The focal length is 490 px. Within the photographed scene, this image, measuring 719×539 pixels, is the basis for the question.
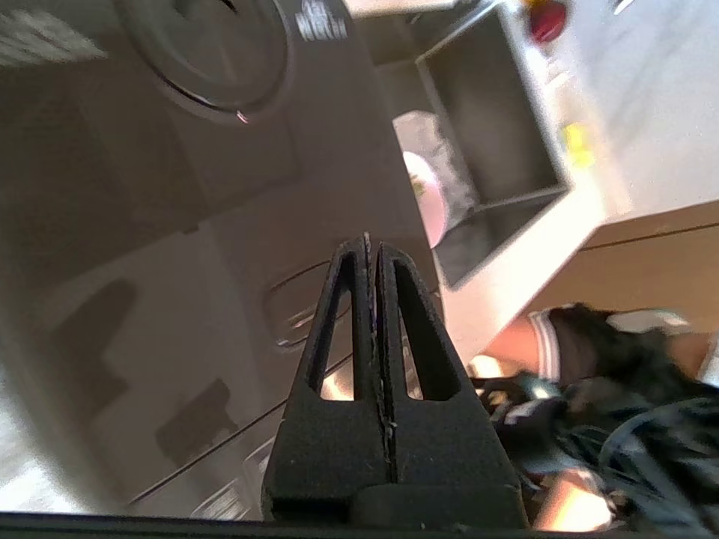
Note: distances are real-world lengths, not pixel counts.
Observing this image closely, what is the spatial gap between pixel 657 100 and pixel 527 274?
48.1 centimetres

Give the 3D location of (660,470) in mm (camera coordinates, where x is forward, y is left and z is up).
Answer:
(486, -286, -193)

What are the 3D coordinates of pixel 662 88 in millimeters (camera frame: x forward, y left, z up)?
(1002, -588, 353)

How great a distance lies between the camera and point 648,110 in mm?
1034

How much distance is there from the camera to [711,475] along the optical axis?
46.6cm

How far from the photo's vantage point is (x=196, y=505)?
0.214 metres

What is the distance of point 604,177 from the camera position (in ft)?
3.645

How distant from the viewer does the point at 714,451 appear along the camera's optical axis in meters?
0.461

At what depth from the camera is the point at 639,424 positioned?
48.9cm

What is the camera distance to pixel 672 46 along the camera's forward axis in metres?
0.959

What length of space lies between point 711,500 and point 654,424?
3.21 inches

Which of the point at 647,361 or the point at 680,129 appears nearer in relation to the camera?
the point at 647,361

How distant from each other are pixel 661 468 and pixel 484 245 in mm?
417

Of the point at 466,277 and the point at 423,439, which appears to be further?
the point at 466,277

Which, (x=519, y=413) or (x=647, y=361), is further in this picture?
(x=519, y=413)

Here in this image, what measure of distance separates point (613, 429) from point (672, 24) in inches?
31.89

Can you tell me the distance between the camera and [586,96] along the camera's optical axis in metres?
1.079

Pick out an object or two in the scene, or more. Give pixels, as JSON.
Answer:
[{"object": "lid", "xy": [138, 225]}]
